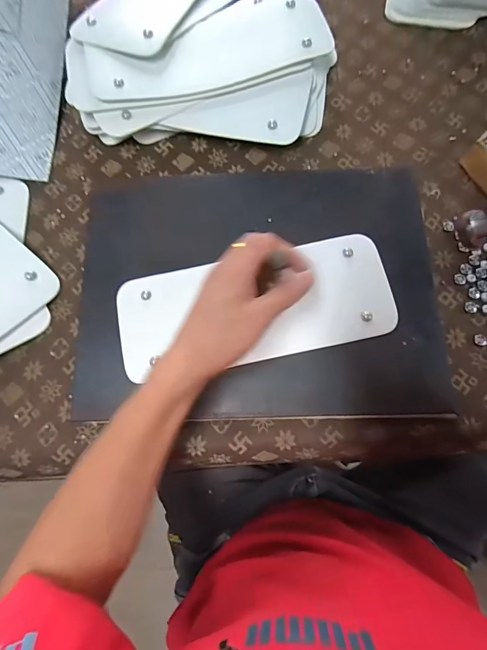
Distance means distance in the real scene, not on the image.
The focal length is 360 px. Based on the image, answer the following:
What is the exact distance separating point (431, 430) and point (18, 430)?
0.44m

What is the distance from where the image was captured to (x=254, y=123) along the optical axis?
17.33 inches

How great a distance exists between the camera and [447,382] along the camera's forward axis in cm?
38.0

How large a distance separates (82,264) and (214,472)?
321 millimetres

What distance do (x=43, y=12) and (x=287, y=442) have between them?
2.006 ft

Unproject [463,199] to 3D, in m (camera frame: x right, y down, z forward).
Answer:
(0.263, -0.151, 0.434)

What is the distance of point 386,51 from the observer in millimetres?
489

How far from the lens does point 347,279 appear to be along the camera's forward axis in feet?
1.33

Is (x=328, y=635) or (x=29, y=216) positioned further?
(x=29, y=216)

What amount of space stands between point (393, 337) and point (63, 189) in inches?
17.33

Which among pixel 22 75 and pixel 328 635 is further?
pixel 22 75

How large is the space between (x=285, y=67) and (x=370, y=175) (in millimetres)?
166

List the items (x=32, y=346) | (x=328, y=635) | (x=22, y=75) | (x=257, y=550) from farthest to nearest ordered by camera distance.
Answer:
(x=22, y=75)
(x=32, y=346)
(x=257, y=550)
(x=328, y=635)

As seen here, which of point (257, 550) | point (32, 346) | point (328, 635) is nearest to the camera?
point (328, 635)

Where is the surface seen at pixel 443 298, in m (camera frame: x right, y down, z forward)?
(0.224, -0.030, 0.405)

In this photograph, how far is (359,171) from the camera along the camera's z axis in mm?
443

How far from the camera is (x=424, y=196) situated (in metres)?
0.43

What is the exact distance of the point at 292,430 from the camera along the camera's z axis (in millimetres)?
378

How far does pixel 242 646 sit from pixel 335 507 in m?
0.28

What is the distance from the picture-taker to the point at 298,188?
1.461 feet

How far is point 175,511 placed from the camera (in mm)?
487

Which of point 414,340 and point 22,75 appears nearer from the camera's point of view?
point 414,340

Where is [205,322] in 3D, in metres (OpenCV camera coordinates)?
(-0.031, -0.002, 0.295)
